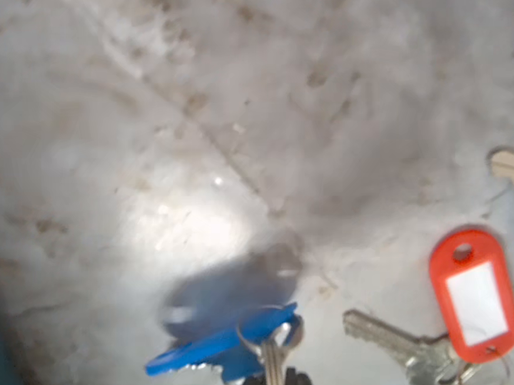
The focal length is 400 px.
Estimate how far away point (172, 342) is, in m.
0.13
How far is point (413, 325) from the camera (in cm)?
13.0
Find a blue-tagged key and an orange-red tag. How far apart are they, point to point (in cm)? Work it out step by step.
Blue-tagged key: pixel (217, 350), depth ≈ 11.9 cm
Orange-red tag: pixel (468, 258), depth ≈ 11.7 cm
Gap in the image plane ≈ 7.9 cm
Depth gap = 11.9 − 11.7 = 0.2 cm
Straight-line distance = √(gap in the image plane² + depth gap²) = √(7.9² + 0.2²) = 7.9 cm
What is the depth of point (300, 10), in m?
0.09
